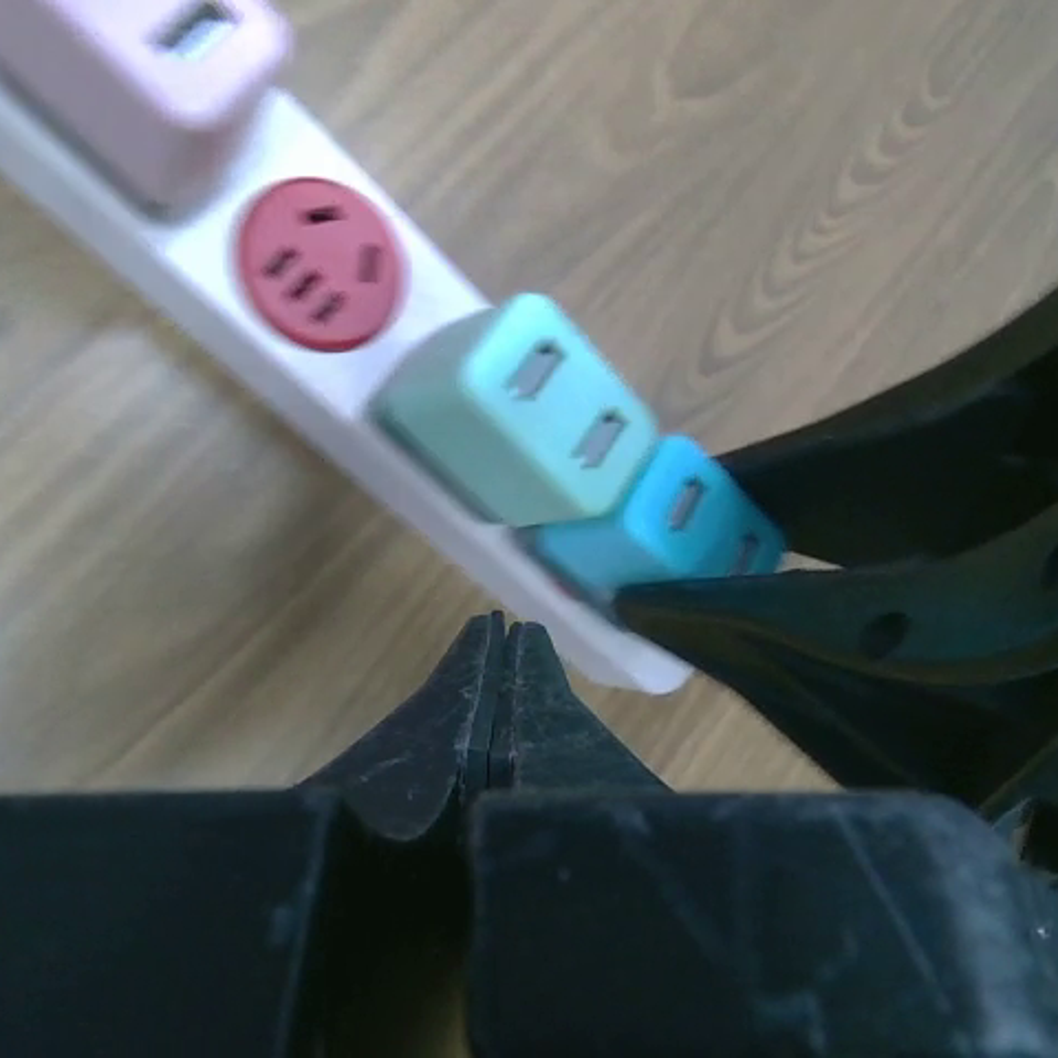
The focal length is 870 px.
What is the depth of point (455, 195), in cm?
23.1
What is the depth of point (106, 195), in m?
0.160
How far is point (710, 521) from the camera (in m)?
0.170
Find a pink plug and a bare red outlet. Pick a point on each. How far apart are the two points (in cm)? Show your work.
Pink plug: pixel (155, 82), depth ≈ 13.0 cm
Bare red outlet: pixel (322, 263), depth ≈ 17.3 cm
Gap in the image plane ≈ 2.0 cm
Depth gap = 17.3 − 13.0 = 4.3 cm
Distance = √(gap in the image plane² + depth gap²) = √(2.0² + 4.3²) = 4.7 cm
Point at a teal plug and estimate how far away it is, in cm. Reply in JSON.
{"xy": [508, 402], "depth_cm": 14.7}
